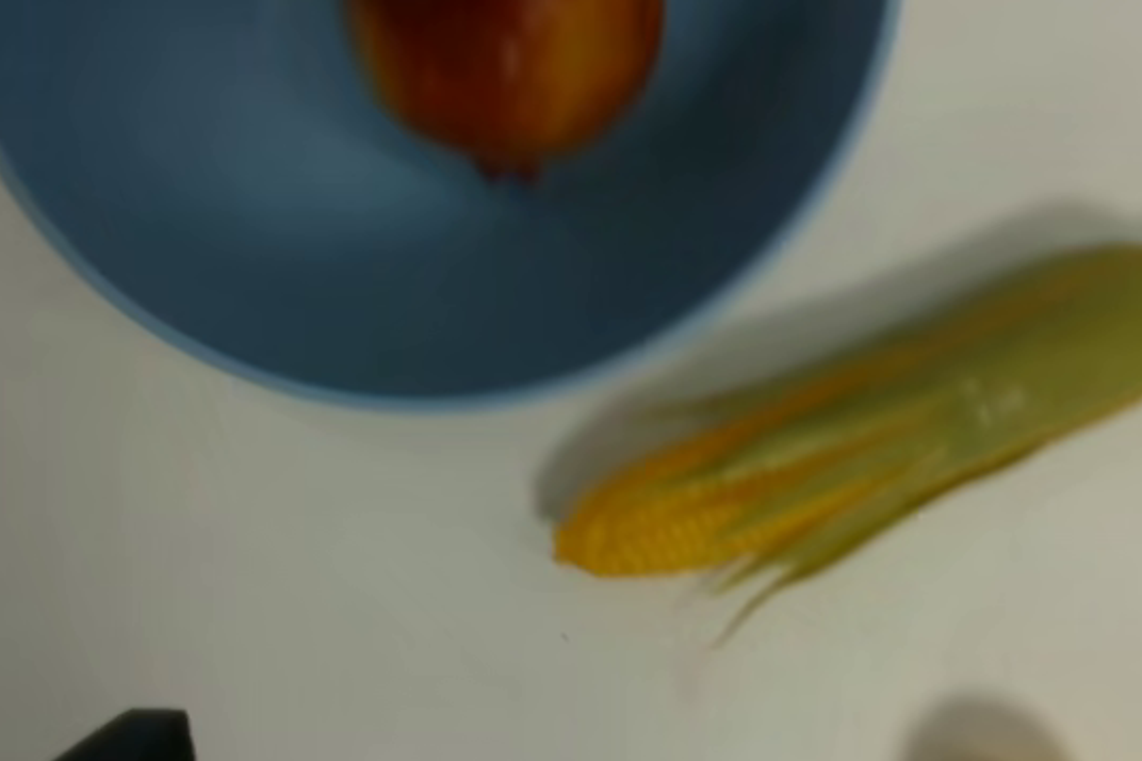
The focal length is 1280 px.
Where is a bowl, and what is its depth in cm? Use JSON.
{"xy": [184, 122], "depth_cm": 32.8}
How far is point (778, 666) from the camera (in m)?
0.378
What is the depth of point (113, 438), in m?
0.361
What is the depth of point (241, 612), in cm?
36.7
